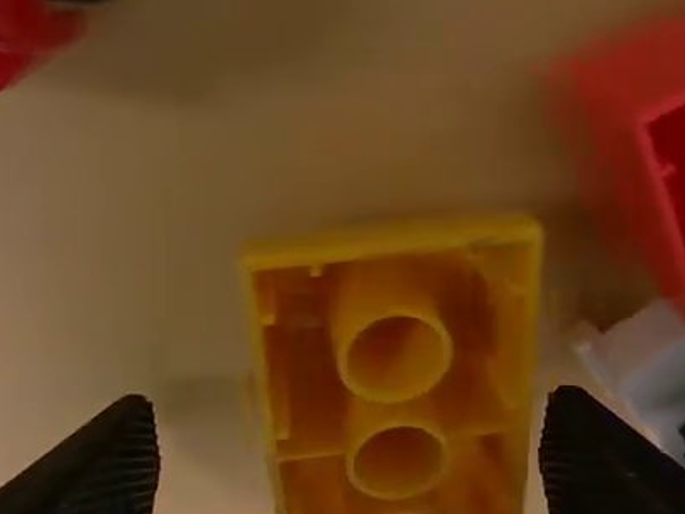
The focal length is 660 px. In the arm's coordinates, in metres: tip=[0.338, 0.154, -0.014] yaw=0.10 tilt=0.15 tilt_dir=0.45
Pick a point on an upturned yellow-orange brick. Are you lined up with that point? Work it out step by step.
Upturned yellow-orange brick: pixel (398, 467)
Where the gripper would land: (352, 428)
Gap right in the image ≈ 0.004 m
Gap up in the image ≈ 0.003 m
Image right, in the arm's axes = (cos(yaw), sin(yaw)) = (cos(0.10), sin(0.10)) = (0.995, 0.100)
Image up, in the arm's axes = (-sin(yaw), cos(yaw)) = (-0.100, 0.995)
Move = gap right × image right + gap up × image up = 0.004 × (0.995, 0.100) + 0.003 × (-0.100, 0.995) = (0.004, 0.003) m
Goal = tip + move = (0.338, 0.154) + (0.004, 0.003) = (0.342, 0.157) m
Distance to move = √(0.004² + 0.003²) = 0.005 m
Lined up (within 0.02 m)? 0.005 < 0.02, so yes
